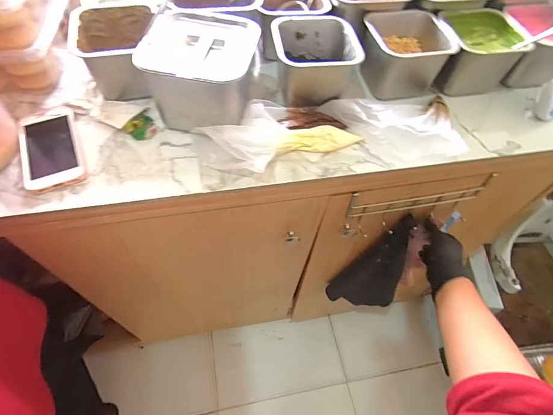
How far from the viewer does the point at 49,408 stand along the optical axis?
16.79 inches

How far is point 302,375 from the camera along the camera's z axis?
41.41 inches

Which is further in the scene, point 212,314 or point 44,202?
point 212,314

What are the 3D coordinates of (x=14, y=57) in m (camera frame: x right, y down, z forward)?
(-0.358, -0.204, 0.444)

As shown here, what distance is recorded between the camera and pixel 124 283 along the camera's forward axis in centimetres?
65.0

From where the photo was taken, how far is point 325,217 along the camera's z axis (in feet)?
1.85

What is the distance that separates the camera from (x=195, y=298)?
0.76 meters

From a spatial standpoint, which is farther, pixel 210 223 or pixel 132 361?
pixel 132 361

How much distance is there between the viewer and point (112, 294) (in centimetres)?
68.9

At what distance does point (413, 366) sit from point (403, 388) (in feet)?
0.23

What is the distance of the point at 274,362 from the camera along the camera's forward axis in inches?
41.78

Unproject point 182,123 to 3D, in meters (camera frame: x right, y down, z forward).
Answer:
(-0.130, -0.115, 0.457)

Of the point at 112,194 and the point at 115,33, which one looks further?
the point at 115,33

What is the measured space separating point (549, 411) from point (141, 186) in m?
0.47

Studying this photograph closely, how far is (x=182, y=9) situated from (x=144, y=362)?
3.210ft

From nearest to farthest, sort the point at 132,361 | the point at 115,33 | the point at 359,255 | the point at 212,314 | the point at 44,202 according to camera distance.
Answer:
the point at 44,202 < the point at 115,33 < the point at 359,255 < the point at 212,314 < the point at 132,361

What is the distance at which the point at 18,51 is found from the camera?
44.1cm

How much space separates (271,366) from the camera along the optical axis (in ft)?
3.47

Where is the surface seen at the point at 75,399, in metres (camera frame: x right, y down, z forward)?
(-0.495, 0.472, 0.835)

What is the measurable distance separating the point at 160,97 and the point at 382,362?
3.263 feet

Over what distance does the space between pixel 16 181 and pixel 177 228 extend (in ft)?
0.69

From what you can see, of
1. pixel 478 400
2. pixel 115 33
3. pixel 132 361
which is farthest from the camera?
pixel 132 361

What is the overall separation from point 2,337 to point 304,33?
571mm
